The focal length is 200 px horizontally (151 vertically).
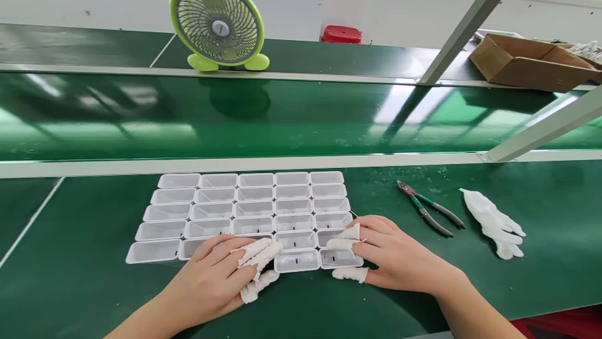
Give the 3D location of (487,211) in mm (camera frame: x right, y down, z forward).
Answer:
(334, 100, 330)

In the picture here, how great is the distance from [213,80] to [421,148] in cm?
69.4

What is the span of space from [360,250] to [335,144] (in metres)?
0.33

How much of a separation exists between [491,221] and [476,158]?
0.22 metres

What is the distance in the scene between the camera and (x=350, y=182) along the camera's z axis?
15.46 inches

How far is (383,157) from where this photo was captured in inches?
17.44

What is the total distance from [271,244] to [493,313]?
11.12 inches

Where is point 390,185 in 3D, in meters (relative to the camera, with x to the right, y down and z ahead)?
(0.181, 0.044, 0.390)

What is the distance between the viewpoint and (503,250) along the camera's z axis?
29.4 cm

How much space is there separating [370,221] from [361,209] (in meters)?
0.11

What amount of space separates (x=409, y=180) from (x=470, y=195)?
121mm

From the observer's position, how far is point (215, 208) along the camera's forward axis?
339 mm

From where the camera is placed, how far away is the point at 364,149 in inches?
18.34

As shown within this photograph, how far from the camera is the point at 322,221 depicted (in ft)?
1.09

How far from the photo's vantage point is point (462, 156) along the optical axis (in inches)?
18.04

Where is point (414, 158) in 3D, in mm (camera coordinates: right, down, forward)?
(258, -33, 446)

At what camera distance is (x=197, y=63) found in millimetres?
628

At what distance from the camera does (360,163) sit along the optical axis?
0.42 metres
